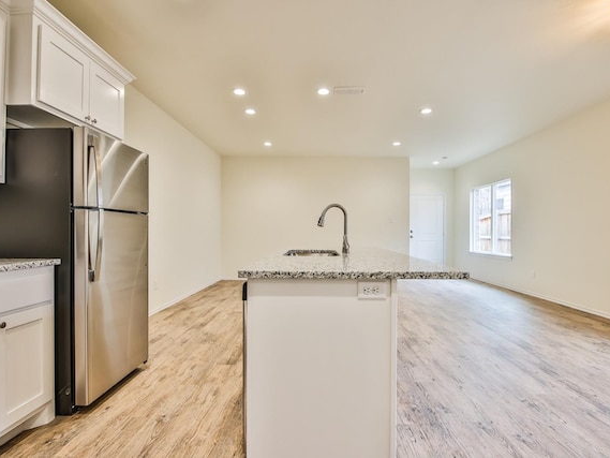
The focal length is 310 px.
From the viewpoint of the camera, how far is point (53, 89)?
1.84 m

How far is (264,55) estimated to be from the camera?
2.71 m

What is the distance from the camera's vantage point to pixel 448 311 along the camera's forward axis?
402cm

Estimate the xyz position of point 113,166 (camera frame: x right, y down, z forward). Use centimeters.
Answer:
(-123, -40, 200)

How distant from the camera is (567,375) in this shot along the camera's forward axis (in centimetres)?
224

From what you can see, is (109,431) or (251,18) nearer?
(109,431)

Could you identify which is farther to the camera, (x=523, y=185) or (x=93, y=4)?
(x=523, y=185)

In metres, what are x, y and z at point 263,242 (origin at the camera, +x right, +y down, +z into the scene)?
(-0.87, 0.29, 6.50)

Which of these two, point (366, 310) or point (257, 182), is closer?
point (366, 310)

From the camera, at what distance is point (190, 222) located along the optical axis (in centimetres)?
497

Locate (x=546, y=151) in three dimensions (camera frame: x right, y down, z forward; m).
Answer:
(3.63, -1.16, 4.57)

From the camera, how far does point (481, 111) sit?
391 cm

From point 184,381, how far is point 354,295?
1610mm

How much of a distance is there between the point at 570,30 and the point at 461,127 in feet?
7.35

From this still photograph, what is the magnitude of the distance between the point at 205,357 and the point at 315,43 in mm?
2757

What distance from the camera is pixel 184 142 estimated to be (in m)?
4.73

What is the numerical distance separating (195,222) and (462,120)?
14.3 ft

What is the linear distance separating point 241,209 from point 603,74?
5650mm

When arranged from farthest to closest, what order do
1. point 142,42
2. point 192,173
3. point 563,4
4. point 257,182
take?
point 257,182
point 192,173
point 142,42
point 563,4

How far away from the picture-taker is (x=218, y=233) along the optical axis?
6.38m

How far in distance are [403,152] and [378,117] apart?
209cm

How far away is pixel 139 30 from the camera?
7.87 ft

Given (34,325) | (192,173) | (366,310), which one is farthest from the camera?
(192,173)
